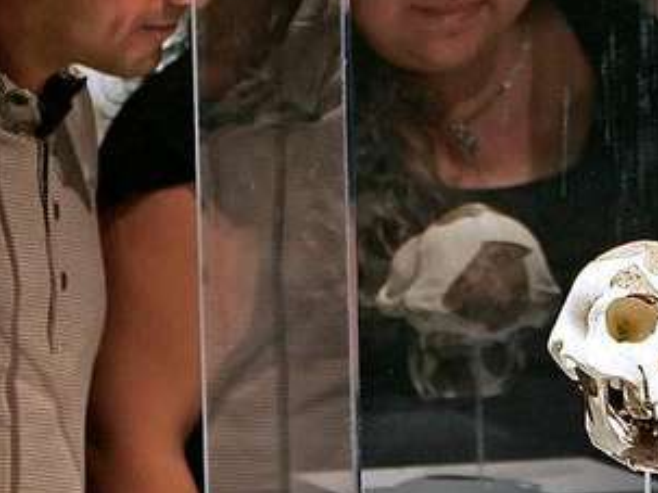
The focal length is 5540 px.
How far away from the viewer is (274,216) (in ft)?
24.1

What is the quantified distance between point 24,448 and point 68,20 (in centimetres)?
63

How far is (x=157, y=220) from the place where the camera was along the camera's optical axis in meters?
8.26

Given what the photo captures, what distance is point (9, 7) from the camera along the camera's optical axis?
26.6ft

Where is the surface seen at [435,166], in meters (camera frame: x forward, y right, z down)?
(7.45, 0.14, -0.11)

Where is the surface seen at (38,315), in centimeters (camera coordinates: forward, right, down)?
(811, -42, 10)

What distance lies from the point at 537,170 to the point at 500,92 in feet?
0.40

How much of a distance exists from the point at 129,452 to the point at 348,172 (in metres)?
1.15

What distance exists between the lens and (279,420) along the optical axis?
7370 millimetres

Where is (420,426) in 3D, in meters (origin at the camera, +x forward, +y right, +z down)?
(7.49, 0.12, 0.24)

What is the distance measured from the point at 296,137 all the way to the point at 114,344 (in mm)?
1000

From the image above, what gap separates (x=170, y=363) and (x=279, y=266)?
3.13 feet

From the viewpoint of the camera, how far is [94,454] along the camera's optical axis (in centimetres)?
831

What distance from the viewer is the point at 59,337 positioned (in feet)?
26.8

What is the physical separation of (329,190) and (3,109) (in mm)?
905

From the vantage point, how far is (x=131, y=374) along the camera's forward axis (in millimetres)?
8262

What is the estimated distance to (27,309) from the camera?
809 centimetres

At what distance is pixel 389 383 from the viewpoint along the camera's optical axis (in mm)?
7440
